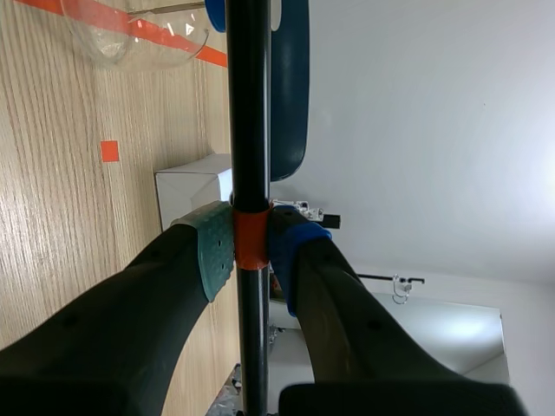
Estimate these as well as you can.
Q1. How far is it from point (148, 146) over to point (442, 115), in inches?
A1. About 61in.

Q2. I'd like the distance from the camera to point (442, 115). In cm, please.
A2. About 156cm.

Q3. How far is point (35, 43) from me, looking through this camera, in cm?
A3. About 23cm.

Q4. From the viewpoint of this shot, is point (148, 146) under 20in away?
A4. Yes.

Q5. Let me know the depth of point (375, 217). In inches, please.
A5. About 81in.

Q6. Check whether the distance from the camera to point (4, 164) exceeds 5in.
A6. Yes.

